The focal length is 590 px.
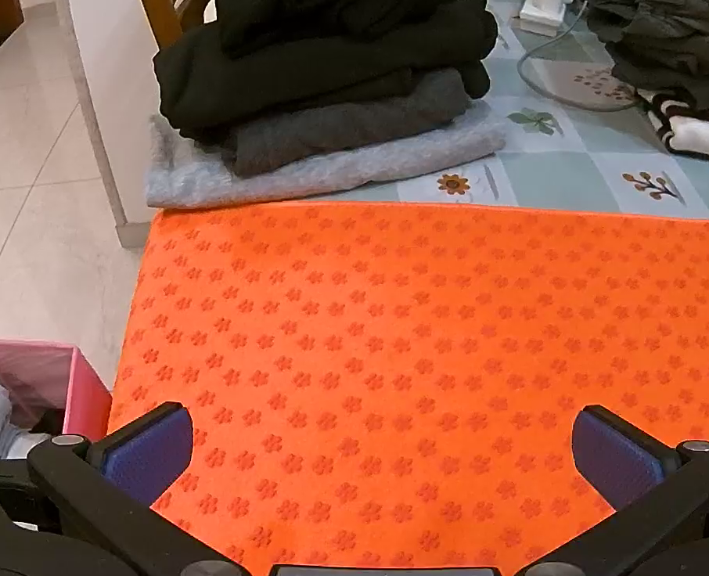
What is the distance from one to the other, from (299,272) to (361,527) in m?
0.19

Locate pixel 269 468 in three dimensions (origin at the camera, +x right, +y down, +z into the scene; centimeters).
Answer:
(-4.9, 10.3, 32.3)

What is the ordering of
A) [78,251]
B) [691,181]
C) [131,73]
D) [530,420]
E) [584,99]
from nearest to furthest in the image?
[530,420]
[691,181]
[584,99]
[131,73]
[78,251]

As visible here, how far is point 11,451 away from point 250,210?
0.35 meters

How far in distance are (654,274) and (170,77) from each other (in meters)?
0.42

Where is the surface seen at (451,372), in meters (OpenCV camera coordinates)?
(0.061, 0.054, 0.367)

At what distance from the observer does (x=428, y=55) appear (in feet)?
1.49

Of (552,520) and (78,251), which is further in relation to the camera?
(78,251)

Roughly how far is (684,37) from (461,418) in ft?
1.36

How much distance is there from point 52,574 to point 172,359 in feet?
1.07

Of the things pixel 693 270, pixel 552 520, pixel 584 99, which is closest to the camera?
pixel 552 520

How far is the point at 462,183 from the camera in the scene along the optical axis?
1.639ft

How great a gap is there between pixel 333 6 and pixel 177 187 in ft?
0.62

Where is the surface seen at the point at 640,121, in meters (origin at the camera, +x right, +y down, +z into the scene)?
(0.317, -0.184, 0.582)

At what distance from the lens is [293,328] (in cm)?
39.1

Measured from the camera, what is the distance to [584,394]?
35.3cm

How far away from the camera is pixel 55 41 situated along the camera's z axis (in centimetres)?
258.0

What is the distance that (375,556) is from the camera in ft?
0.95

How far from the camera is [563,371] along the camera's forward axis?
1.203 ft

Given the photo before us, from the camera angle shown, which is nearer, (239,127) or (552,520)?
(552,520)

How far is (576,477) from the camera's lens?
0.32 metres

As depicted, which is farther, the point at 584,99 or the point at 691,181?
the point at 584,99

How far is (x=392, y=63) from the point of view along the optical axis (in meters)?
0.45
